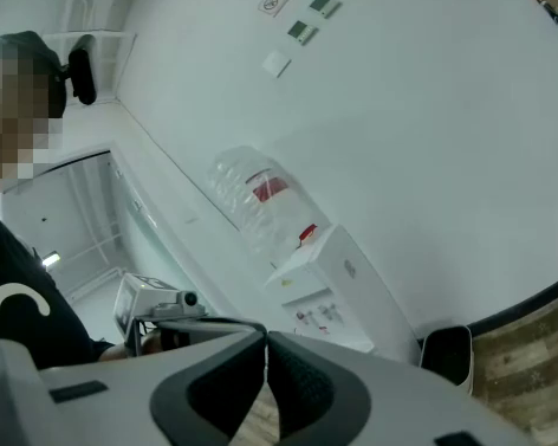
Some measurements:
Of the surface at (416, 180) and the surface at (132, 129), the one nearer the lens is the surface at (416, 180).
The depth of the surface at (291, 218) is 24.0 inches.
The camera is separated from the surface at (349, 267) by 22.9 inches.
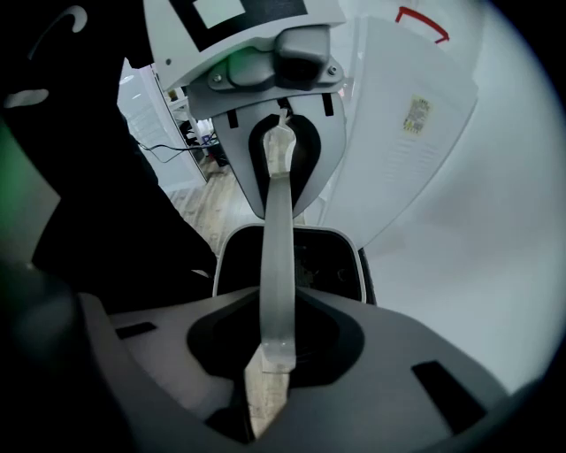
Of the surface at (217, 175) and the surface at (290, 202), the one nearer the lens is the surface at (290, 202).
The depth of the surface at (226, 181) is 44.8 inches.
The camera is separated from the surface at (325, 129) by 3.0 inches.
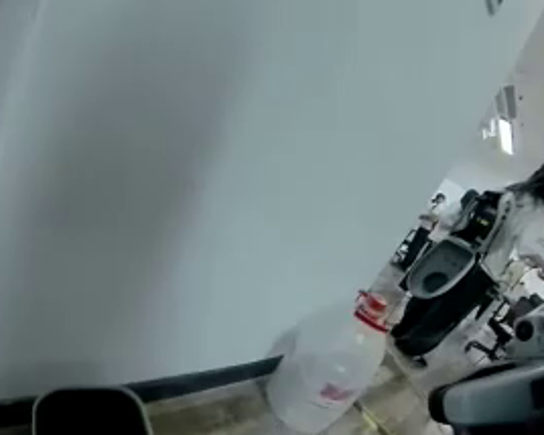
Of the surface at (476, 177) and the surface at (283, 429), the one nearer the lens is the surface at (283, 429).
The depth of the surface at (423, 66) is 27.2 inches.
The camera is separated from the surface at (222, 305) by 27.8 inches.
